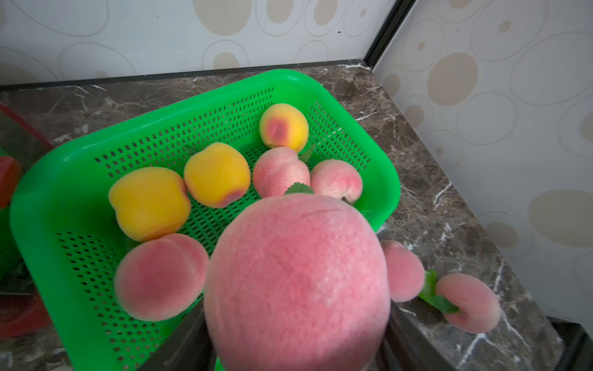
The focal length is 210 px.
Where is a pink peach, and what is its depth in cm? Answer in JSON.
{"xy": [161, 271], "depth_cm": 18.8}
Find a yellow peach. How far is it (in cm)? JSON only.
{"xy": [217, 174], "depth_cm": 25.2}
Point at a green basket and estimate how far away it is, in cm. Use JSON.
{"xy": [73, 244], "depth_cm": 19.2}
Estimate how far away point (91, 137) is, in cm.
21.1
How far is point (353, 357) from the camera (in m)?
0.061
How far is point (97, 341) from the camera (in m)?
0.156
